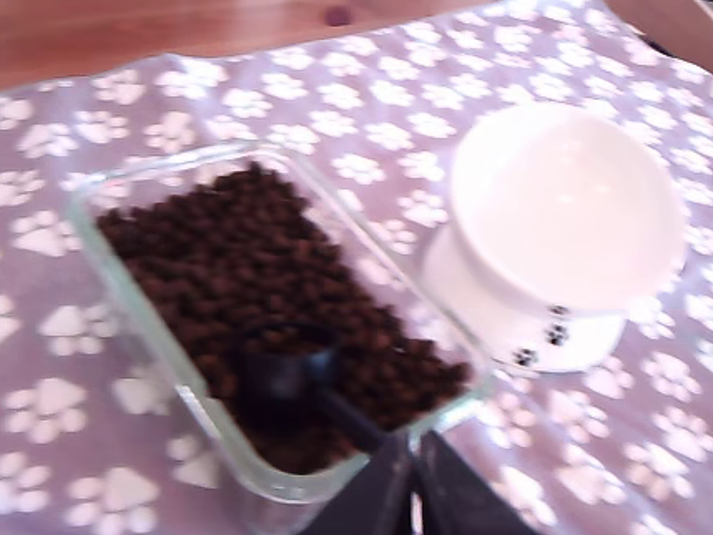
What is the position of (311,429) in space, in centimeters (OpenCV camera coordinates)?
(-1.8, 6.4, 29.5)

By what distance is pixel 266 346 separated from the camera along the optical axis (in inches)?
12.81

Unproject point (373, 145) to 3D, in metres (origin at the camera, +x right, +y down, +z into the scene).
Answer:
(0.012, -0.084, 0.522)

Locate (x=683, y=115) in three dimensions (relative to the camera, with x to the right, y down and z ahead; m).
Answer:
(0.289, -0.134, 0.660)

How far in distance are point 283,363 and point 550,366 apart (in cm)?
16.7

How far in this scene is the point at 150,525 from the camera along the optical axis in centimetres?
29.6

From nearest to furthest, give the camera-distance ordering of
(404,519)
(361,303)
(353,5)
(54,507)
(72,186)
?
(404,519) → (54,507) → (361,303) → (72,186) → (353,5)

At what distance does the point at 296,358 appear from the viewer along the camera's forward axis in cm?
30.1

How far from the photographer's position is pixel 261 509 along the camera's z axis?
0.300 m

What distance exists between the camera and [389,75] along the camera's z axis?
0.597 metres

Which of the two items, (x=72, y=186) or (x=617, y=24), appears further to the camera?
(x=617, y=24)

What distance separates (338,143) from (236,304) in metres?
0.208

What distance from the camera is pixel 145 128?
0.481m

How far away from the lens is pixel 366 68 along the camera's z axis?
59.8cm

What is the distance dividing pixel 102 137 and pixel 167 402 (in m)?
0.200

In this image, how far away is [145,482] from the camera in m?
0.308

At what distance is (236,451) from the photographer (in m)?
0.258

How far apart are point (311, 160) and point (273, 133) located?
0.111 feet

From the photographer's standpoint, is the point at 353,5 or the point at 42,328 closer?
the point at 42,328

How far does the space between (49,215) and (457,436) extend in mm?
241

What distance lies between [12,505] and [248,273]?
132 millimetres

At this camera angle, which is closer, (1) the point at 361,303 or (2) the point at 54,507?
(2) the point at 54,507

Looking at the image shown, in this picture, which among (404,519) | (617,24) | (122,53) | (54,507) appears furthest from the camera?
(617,24)
